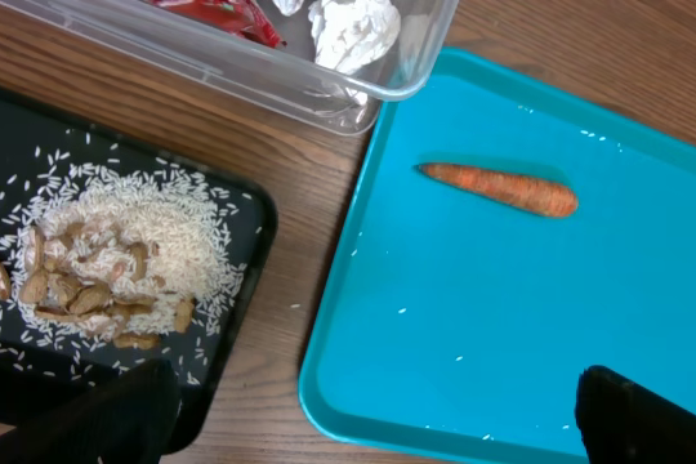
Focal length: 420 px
Which side of the carrot do I put my fingers on to slide it closer to the gripper, right or left, in the camera view?
Answer:
right
To get the carrot closer to the gripper, should someone slide it left or right in the camera image?
Answer:
left
